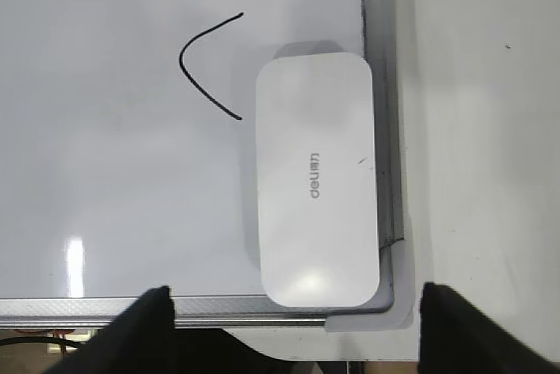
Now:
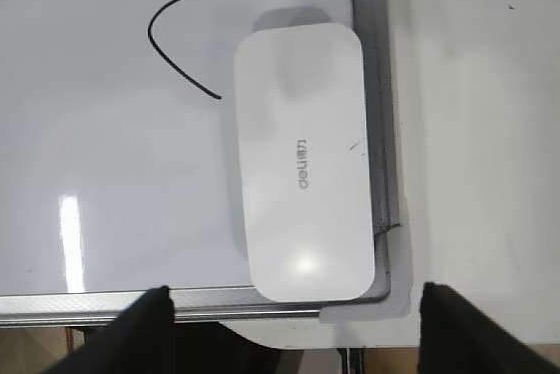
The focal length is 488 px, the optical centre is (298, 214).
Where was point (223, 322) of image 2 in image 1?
[229, 329]
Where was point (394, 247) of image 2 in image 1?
[398, 260]
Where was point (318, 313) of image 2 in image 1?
[324, 322]
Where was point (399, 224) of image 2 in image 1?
[403, 238]
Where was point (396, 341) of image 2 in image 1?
[398, 355]
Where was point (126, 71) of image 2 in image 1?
[156, 93]
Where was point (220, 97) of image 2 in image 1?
[240, 118]
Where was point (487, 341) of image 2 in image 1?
on the gripper
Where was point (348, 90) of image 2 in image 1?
[359, 111]
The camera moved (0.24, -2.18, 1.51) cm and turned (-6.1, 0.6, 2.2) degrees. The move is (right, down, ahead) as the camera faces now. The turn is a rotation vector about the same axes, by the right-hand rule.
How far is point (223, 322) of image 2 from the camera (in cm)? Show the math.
Same point in image 1: (229, 329)
Lens distortion: small
Without the rotation = (229, 329) rotated by (6.1, -0.6, -2.2) degrees = (229, 278)
Parallax in y = 278 - 322 = -44 px
Pixels from centre = 278 - 214 = 64 px
Depth = (focal length * move down - pixels from centre * move ahead) / parallax = (488 * (-2.18) - 64 * 1.51) / (-44) = (-1063.84 - 96.64) / (-44) = -1160.48 / (-44) = 26.4 cm
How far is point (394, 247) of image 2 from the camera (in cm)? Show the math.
Same point in image 1: (398, 260)
Lens distortion: small
Without the rotation = (398, 260) rotated by (6.1, -0.6, -2.2) degrees = (393, 204)
Parallax in y = 204 - 247 = -43 px
Pixels from centre = 204 - 214 = -10 px
Depth = (focal length * move down - pixels from centre * move ahead) / parallax = (488 * (-2.18) - (-10) * 1.51) / (-43) = (-1063.84 - (-15.1)) / (-43) = -1048.74 / (-43) = 24.4 cm
